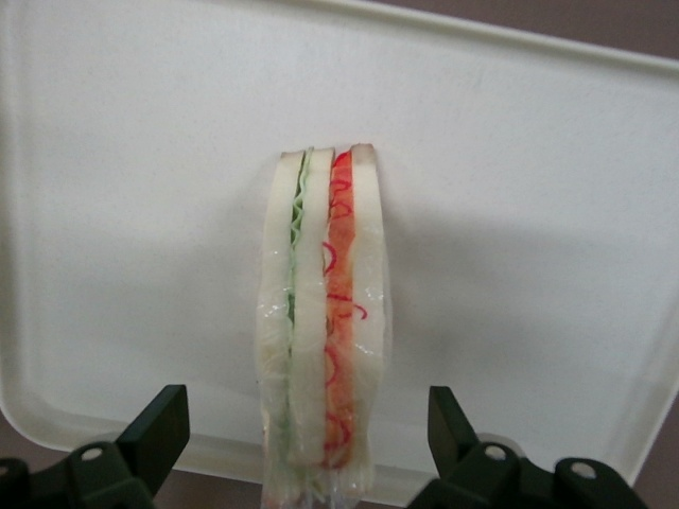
the surface at column 176, row 285 depth estimate (cm):
22.9
the tray at column 530, row 213-the surface at column 289, row 241 closer to camera:
surface at column 289, row 241
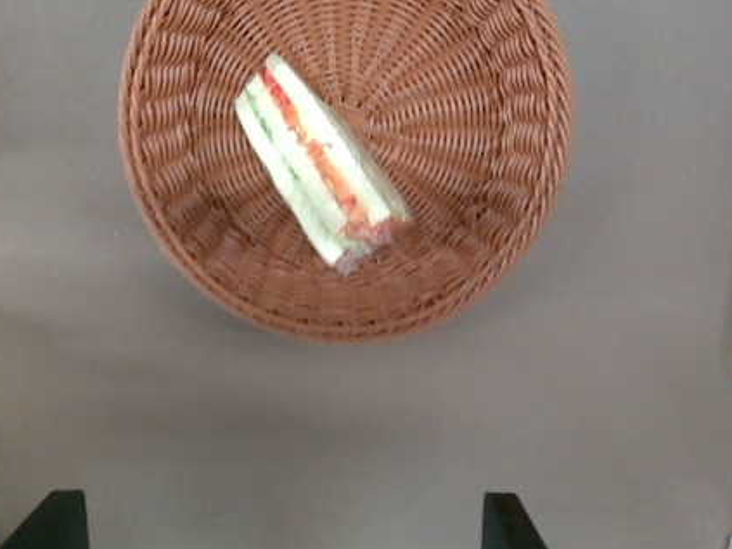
the surface at column 587, row 381 depth estimate (cm):
55.5
the basket at column 475, row 33-the surface at column 660, row 284 closer to camera:
basket at column 475, row 33
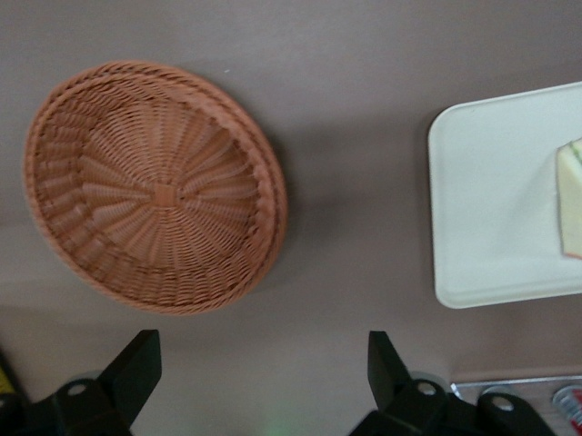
the surface at column 447, row 295 depth estimate (cm):
47.4
the surface at column 70, row 308-the tray at column 491, row 200 closer to camera:
tray at column 491, row 200
